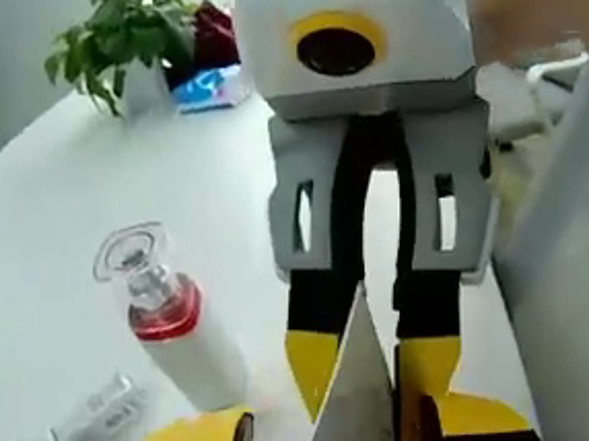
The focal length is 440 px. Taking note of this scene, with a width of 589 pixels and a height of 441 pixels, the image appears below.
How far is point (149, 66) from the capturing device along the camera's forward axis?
886 mm

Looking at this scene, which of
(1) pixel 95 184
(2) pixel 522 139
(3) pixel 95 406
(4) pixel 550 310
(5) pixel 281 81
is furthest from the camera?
(2) pixel 522 139

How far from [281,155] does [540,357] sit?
0.760 ft

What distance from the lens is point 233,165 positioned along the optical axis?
0.613m

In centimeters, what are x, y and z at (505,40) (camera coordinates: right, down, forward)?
(11.6, -10.0, 20.8)

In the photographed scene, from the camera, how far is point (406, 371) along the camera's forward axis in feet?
0.431

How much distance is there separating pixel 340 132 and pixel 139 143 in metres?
0.711

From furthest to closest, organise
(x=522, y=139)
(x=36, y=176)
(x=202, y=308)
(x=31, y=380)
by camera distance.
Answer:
1. (x=522, y=139)
2. (x=36, y=176)
3. (x=31, y=380)
4. (x=202, y=308)

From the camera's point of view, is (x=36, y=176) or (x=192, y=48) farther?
(x=192, y=48)

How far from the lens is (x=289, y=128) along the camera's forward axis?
6.59 inches

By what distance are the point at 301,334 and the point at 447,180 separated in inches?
2.87

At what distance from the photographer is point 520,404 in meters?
0.244

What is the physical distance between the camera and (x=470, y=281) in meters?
0.137

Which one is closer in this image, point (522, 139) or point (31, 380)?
point (31, 380)

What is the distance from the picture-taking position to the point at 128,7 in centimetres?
81.0

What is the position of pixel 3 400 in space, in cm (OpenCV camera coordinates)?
(-29.9, 18.5, 34.6)

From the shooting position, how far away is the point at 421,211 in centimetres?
14.2

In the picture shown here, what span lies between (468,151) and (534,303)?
7.97 inches

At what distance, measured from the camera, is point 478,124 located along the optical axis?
0.140 meters

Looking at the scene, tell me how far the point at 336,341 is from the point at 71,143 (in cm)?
96.5

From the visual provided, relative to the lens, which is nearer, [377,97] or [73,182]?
[377,97]

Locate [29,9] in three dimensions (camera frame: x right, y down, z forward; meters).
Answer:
(-1.659, -1.257, 2.100)

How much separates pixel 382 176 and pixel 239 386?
12.47 inches
